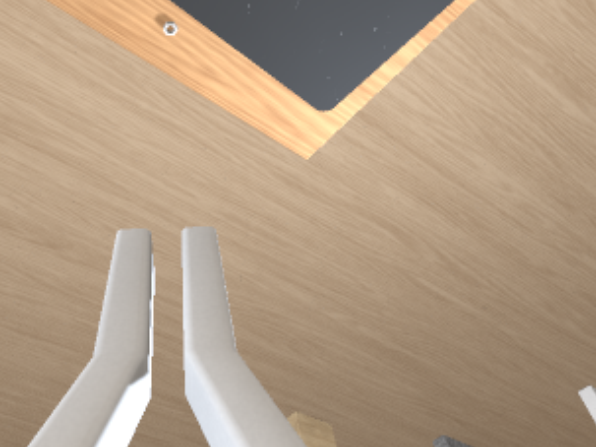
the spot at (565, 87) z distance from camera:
5.2 ft.
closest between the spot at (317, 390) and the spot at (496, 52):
The spot at (496, 52).
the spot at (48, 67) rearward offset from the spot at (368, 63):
2.6 ft.
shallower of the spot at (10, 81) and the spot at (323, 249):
The spot at (10, 81).
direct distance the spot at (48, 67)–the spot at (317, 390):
5.2 ft.
